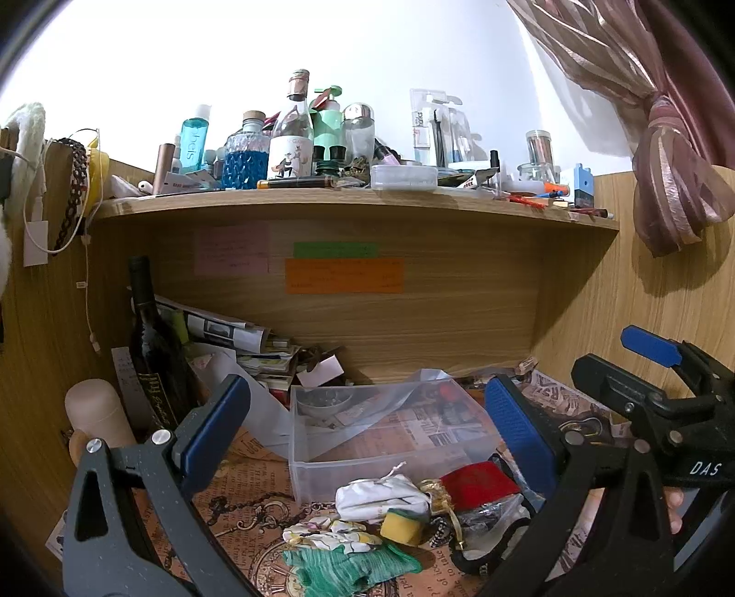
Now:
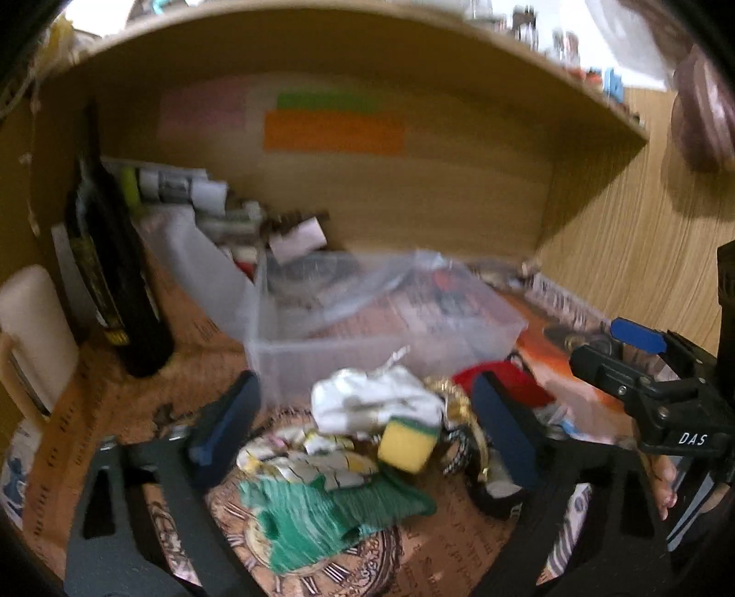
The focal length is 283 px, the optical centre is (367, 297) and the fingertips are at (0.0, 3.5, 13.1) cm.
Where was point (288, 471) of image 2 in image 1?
[319, 542]
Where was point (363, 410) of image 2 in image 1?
[371, 505]
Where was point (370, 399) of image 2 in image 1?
[376, 498]
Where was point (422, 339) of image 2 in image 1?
[424, 447]
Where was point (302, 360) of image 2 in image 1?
[329, 471]
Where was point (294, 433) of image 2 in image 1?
[323, 520]
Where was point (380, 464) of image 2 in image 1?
[383, 539]
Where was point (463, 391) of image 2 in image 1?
[445, 489]
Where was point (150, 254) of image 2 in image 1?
[203, 386]
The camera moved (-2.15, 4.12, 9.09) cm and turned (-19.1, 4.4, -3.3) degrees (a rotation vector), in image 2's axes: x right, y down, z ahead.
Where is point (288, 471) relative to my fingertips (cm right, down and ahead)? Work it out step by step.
Match in image 1: (319, 542)
Lens distortion: too large to triangulate
Depth by eye ≈ 13.0 cm
Right of the camera ≈ -4.4 cm
Down from the camera ≈ 9.6 cm
Offset = (right, down, depth) - fingertips = (-4.4, 9.6, 13.0) - (0.0, 3.5, 13.1) = (-4.4, 6.1, -0.1) cm
Between the fingers? no
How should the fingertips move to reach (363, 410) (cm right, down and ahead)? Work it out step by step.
Match in image 1: (371, 505)
Lens distortion: too large to triangulate
Depth by eye ≈ 17.8 cm
Right of the camera ≈ -0.3 cm
Down from the camera ≈ 7.6 cm
Offset = (right, down, depth) - fingertips = (-0.3, 7.6, 17.8) - (0.0, 3.5, 13.1) = (-0.3, 4.1, 4.7) cm
Between the fingers? no
